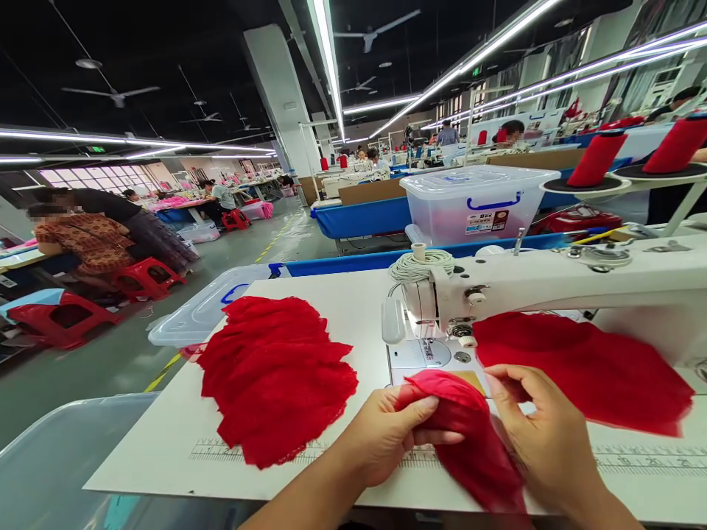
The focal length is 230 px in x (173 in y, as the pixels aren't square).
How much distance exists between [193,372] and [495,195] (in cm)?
98.9

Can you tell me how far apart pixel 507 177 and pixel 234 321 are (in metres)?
1.01

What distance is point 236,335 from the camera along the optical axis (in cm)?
38.3

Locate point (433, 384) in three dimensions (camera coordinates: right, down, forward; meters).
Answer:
(0.087, 0.174, 0.263)

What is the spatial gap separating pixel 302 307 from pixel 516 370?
34.4cm

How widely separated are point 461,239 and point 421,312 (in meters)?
0.75

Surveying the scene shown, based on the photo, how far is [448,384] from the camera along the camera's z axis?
26.4 cm

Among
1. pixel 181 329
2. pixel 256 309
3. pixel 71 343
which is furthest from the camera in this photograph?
pixel 71 343

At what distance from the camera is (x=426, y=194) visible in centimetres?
86.8

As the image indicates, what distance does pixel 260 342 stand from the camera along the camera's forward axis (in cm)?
36.7

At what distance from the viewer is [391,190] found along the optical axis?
179.0cm

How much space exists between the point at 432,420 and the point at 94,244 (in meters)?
3.48

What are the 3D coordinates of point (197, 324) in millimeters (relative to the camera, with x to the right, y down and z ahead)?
(-536, 272, 789)

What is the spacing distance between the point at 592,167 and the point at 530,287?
389 mm

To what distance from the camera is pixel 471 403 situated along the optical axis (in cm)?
24.8

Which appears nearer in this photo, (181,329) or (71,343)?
(181,329)

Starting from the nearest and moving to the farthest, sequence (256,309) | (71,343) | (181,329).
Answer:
(256,309), (181,329), (71,343)

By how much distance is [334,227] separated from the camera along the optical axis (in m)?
1.78

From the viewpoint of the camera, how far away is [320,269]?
84.4 centimetres

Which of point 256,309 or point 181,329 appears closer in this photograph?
point 256,309

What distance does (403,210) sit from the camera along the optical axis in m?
1.92

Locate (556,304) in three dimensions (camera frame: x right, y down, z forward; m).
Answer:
(0.238, 0.061, 0.285)
